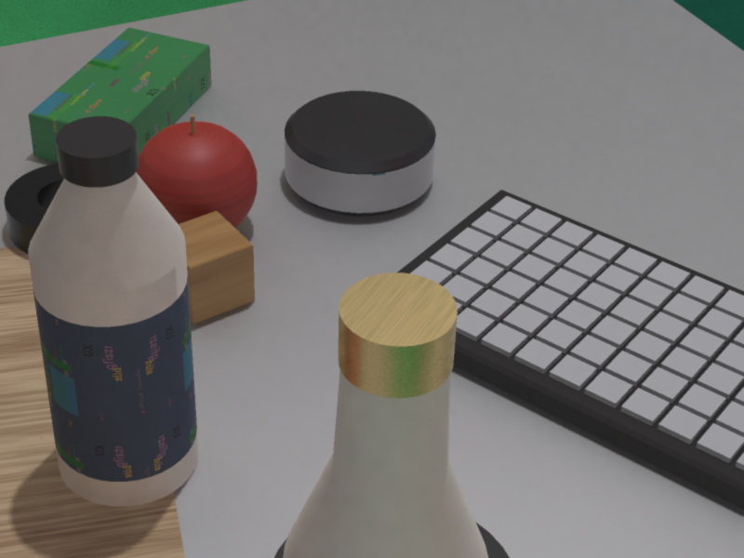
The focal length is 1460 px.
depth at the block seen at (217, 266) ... 71.3 cm.
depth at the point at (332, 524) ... 39.8 cm.
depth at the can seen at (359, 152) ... 79.1 cm.
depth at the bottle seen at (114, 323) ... 56.4 cm.
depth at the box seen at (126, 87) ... 85.1 cm.
